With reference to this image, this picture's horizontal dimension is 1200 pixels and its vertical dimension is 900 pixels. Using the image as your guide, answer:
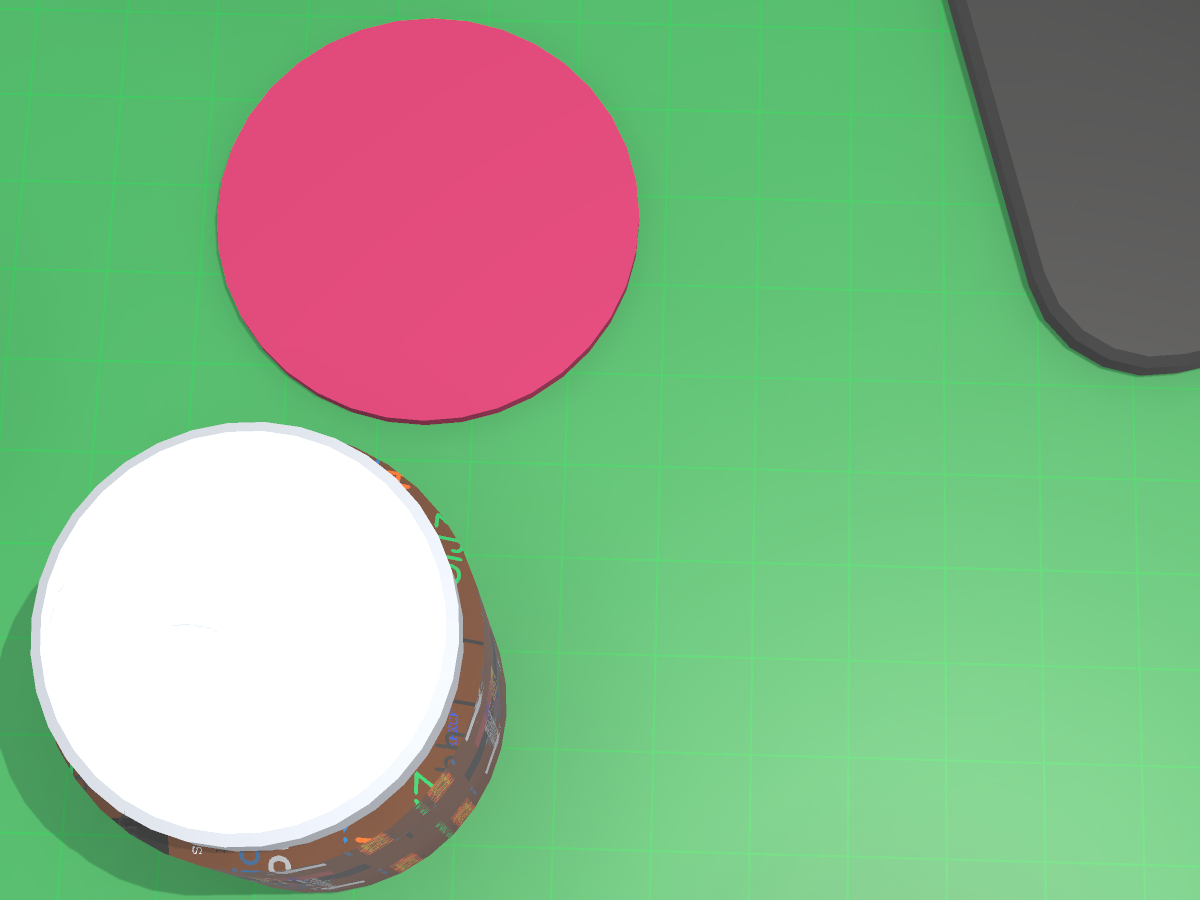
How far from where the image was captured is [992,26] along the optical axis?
502 mm

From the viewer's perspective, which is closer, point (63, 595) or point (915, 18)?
point (63, 595)

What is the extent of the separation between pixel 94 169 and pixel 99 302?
0.03m

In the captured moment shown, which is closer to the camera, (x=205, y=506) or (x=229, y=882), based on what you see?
(x=205, y=506)

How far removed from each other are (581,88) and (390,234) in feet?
0.17

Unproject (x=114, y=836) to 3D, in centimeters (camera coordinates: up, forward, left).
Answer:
(-7.9, 47.5, 9.9)

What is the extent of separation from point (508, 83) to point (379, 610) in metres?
0.17

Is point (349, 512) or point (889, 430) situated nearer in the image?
point (349, 512)

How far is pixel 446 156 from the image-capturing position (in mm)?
503

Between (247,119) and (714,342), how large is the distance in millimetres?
112

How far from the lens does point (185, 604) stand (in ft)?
1.23

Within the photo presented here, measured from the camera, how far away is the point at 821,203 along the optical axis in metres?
0.50

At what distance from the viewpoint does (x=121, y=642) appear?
1.225ft

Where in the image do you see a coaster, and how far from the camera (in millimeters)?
[428, 221], 500 millimeters

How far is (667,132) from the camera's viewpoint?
0.51m

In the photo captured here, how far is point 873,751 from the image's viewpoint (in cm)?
47.7

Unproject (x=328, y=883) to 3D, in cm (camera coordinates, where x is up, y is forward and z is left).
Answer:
(-8.1, 43.7, 5.1)

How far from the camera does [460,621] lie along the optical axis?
1.248 ft
